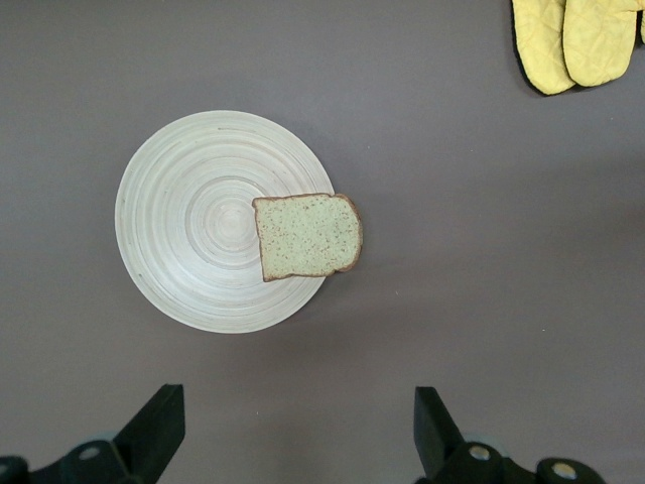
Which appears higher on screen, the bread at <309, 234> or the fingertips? the bread at <309, 234>
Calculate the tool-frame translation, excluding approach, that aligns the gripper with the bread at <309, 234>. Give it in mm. 11 millimeters to the left, 47 millimeters up
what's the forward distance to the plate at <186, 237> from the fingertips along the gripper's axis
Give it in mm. 391 millimeters
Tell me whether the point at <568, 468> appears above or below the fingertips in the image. below
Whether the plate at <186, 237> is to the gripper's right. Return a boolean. false
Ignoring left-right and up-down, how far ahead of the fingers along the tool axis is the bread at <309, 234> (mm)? 356 millimeters
